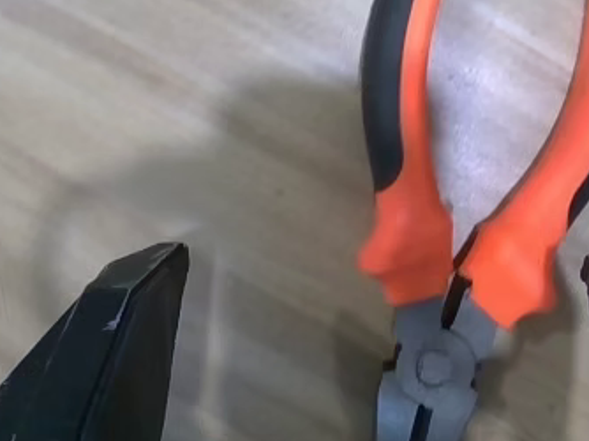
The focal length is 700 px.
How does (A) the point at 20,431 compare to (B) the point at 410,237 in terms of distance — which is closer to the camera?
(A) the point at 20,431

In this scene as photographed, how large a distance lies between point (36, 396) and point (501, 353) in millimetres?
110

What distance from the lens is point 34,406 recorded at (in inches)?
3.32

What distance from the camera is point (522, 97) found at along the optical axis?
0.157 metres

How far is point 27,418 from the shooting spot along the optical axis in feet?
0.271

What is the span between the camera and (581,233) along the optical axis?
15.8 centimetres

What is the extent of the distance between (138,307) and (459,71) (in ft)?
0.306

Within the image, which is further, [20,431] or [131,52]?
[131,52]

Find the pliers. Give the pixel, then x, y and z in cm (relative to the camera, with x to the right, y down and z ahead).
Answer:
[524, 233], at (4.7, 0.3, 14.1)

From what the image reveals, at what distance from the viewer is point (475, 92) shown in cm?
15.8

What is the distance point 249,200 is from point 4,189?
5.8 cm

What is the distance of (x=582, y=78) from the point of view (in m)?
0.141

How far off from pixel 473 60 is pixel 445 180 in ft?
0.092

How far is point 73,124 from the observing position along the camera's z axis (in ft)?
0.542

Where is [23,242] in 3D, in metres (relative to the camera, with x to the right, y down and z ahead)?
(-0.064, 0.005, 0.167)

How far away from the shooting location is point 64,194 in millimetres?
166

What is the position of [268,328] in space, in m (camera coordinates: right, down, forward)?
(-0.006, 0.026, 0.164)
